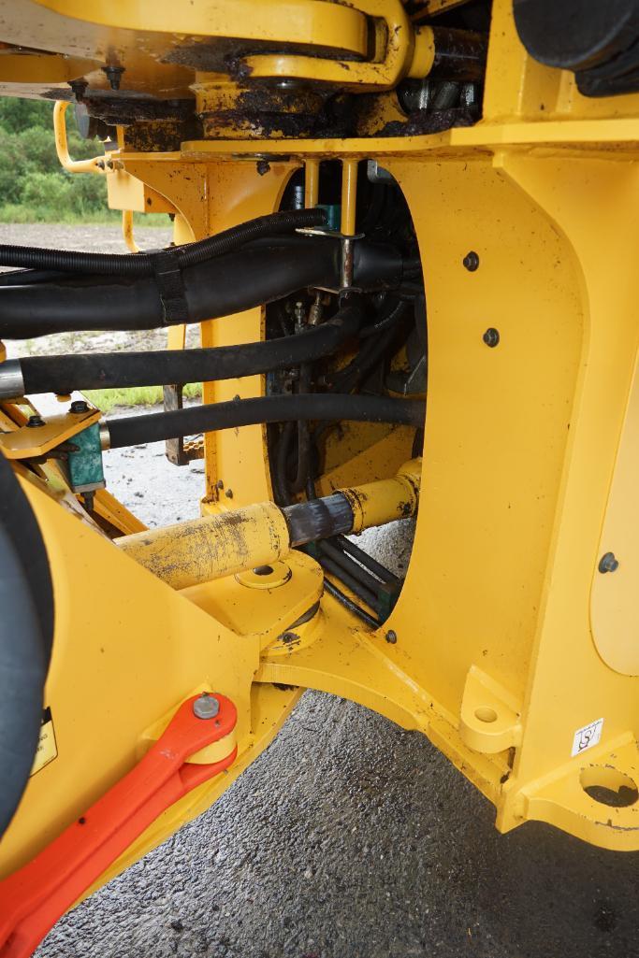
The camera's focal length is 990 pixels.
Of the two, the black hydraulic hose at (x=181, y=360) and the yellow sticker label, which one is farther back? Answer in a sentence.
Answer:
Seen from the camera, of the black hydraulic hose at (x=181, y=360) and the yellow sticker label the further one is the black hydraulic hose.
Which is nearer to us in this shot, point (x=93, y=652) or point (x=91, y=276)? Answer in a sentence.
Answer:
Of point (x=93, y=652) and point (x=91, y=276), the one in front from the camera's view is point (x=93, y=652).
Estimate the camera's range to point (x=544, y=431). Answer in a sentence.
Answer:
Point (x=544, y=431) sits 1.50 meters from the camera.
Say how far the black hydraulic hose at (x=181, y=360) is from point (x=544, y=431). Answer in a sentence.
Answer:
A straight line from the black hydraulic hose at (x=181, y=360) to point (x=544, y=431) would be 0.65 meters long.
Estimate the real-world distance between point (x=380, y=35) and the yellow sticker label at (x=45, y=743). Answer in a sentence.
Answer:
A straight line from point (x=380, y=35) to the yellow sticker label at (x=45, y=743) would be 1.12 meters long.
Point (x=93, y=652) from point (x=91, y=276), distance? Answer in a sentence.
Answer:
From point (x=93, y=652) to point (x=91, y=276) it is 0.64 meters.
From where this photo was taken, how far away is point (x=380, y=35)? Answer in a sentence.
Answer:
The range from the camera to point (x=380, y=35) is 1.43 meters.
